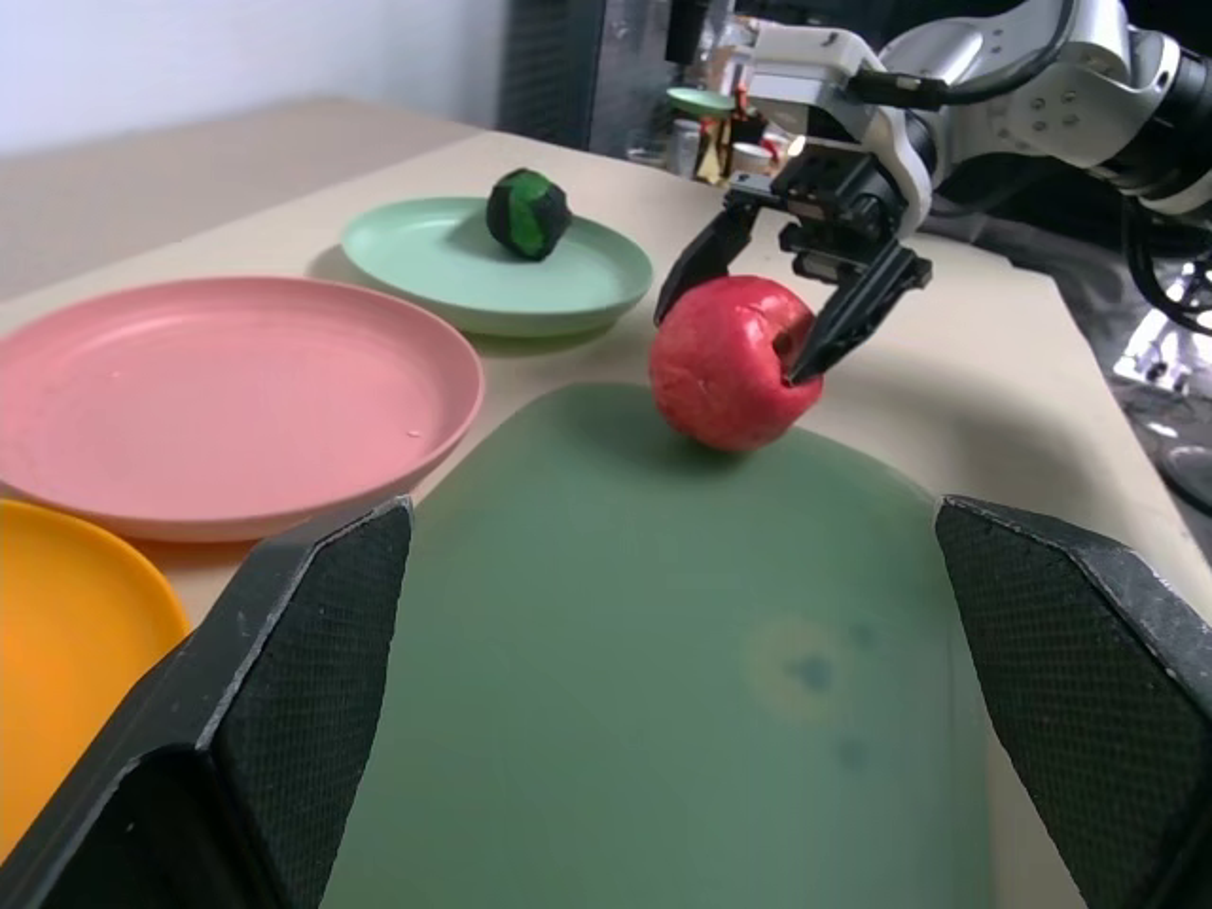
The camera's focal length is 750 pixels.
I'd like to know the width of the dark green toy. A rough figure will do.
~5 cm
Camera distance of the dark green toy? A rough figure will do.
~48 cm
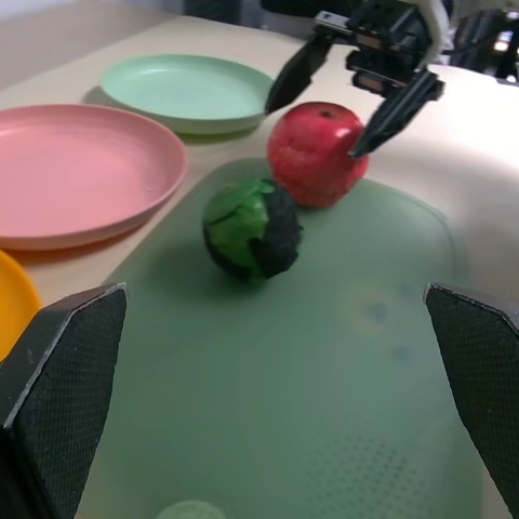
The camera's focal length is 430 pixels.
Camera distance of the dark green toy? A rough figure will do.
~22 cm
